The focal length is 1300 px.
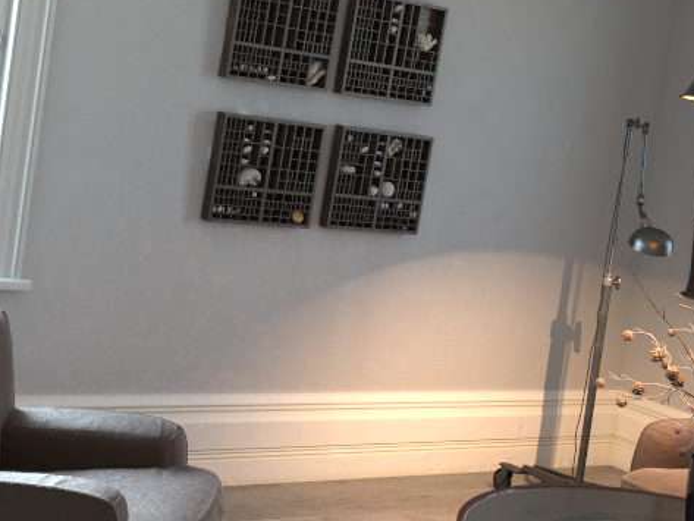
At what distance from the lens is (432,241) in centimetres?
560

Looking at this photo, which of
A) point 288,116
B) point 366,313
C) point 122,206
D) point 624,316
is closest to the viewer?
point 122,206

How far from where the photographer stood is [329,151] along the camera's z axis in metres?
5.20

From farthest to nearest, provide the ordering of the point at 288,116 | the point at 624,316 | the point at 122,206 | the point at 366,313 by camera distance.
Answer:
the point at 624,316
the point at 366,313
the point at 288,116
the point at 122,206

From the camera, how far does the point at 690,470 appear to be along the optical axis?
345cm

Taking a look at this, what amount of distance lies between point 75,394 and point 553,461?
247 cm

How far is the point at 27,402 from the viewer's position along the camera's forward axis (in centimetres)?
461

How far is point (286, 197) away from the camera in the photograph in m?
5.09

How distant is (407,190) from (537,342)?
1.13 metres

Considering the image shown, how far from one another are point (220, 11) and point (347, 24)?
563mm

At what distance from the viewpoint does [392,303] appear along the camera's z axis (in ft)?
18.2

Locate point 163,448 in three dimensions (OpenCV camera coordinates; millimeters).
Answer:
(-518, 527, 3704)

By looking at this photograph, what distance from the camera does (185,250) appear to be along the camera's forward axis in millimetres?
4896

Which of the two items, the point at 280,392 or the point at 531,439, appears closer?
the point at 280,392

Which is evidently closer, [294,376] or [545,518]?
[545,518]

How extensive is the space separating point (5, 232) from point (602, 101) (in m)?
2.93

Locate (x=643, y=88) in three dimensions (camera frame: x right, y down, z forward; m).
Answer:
(1.40, -0.81, 6.20)

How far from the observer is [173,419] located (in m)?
4.96

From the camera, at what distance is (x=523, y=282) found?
5.96 m

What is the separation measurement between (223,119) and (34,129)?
737 millimetres

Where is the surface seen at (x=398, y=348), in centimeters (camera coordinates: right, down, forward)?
(21, 37, 559)

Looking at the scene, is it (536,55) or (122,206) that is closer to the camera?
(122,206)

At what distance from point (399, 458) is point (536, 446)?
80 cm
